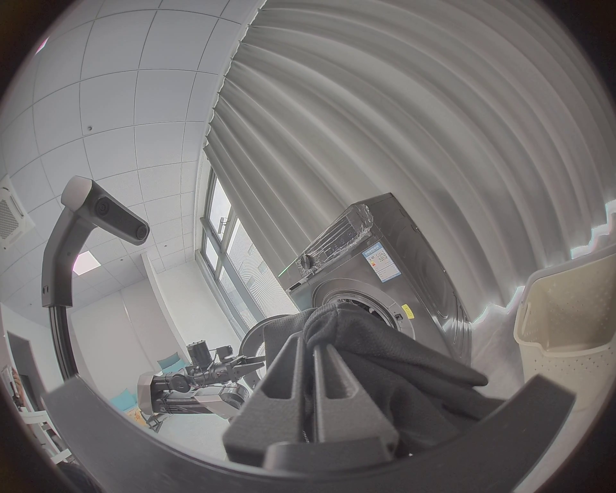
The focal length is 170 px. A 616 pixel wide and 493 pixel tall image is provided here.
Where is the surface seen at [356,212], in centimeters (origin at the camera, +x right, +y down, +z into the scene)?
(13.3, -9.6, 45.1)

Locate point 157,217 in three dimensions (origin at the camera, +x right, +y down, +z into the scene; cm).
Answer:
(-253.6, -48.1, 216.6)

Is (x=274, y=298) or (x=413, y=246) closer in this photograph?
(x=413, y=246)

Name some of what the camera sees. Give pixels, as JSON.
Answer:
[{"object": "garment", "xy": [391, 378]}]

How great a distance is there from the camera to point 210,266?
144.58 inches

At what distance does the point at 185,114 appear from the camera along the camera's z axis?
131.4 cm

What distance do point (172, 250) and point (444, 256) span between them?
4.40 meters

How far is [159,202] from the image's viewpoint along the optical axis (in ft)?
6.60

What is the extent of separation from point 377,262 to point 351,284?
0.14 metres

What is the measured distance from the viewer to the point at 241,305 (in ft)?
10.66

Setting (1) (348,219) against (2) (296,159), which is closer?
(1) (348,219)

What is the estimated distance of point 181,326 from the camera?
9.376 feet

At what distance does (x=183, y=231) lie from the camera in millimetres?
2925

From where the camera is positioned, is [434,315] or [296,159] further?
[296,159]

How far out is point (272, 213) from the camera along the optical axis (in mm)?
1299

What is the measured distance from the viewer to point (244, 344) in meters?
0.66

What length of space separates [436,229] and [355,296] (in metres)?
0.52

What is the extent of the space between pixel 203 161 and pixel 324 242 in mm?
2518
